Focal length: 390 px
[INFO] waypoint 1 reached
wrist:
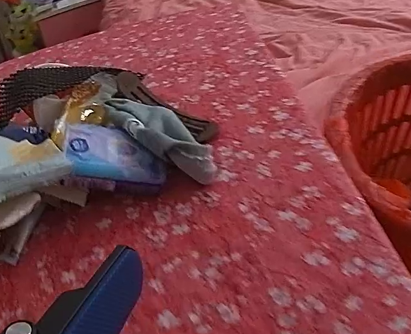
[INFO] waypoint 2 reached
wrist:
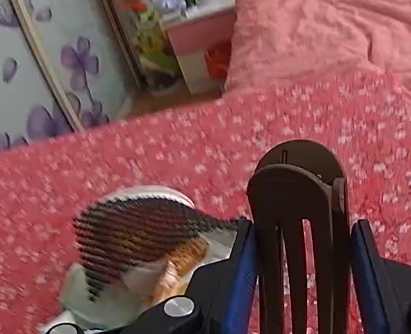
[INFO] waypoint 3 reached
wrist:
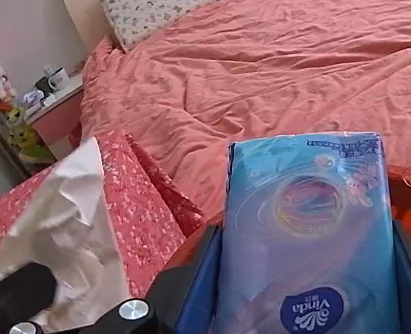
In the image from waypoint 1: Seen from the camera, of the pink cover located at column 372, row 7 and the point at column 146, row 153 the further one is the pink cover located at column 372, row 7.
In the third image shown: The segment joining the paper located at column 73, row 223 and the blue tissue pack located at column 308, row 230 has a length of 3.4 inches.
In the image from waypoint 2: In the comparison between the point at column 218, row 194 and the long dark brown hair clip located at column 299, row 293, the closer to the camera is the long dark brown hair clip located at column 299, row 293.
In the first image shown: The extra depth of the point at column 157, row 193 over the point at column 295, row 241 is 2.0 inches.
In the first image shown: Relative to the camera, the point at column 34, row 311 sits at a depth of 8.4 inches.
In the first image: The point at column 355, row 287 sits 7.3 inches from the camera.
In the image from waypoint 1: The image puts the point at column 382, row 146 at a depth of 16.0 inches.
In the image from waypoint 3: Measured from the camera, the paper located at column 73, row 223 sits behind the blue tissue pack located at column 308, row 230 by 1.5 inches.
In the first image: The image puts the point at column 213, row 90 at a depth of 14.3 inches.
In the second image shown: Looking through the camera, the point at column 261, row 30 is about 52.3 inches away.
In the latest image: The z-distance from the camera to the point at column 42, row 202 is 5.4 inches.
